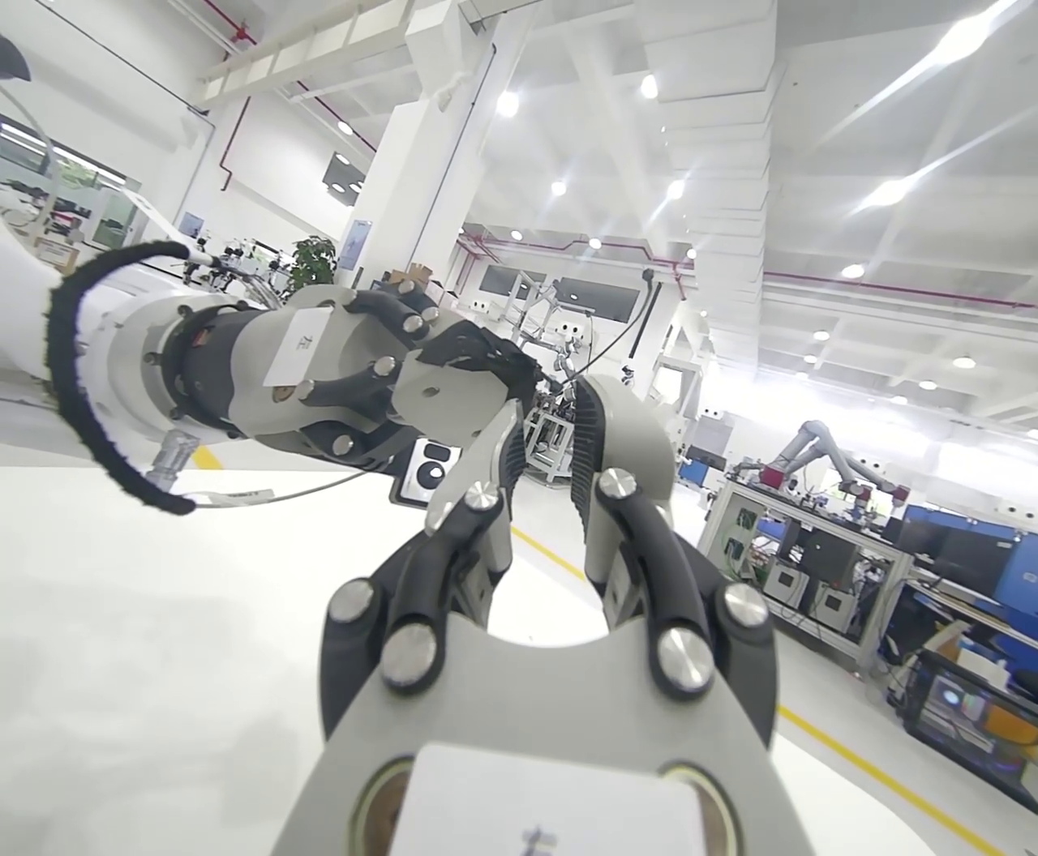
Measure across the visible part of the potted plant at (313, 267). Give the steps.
Real size ~ 57.3 cm
Endpoints: (292, 264), (333, 271)
Size in pixels = sqrt((333 - 292)**2 + (271 - 264)**2) = 42 px
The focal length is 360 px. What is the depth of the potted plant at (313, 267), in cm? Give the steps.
Distance = focal length * real size / size in pixels = 360 * 57.3 / 42 = 491.1 cm
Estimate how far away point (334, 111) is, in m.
6.99
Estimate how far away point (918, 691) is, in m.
2.04
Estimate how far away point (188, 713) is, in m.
0.26
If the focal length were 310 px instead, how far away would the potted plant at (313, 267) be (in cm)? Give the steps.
Distance = focal length * real size / size in pixels = 310 * 57.3 / 42 = 422.9 cm
